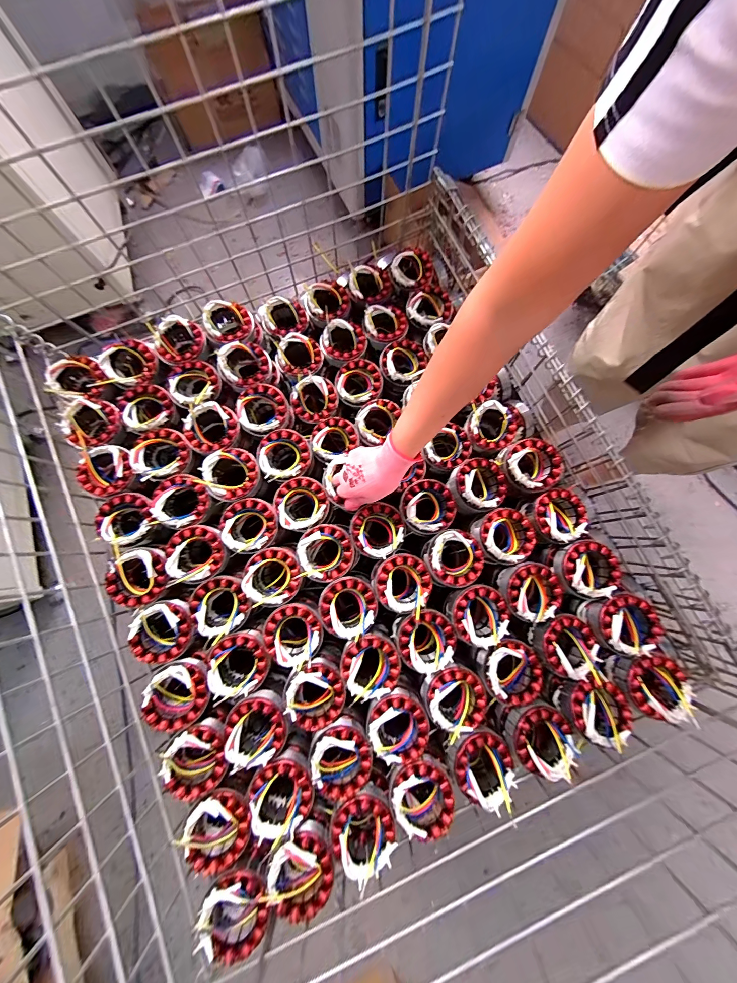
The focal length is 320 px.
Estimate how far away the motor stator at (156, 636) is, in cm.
48.9
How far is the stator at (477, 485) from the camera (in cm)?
52.5
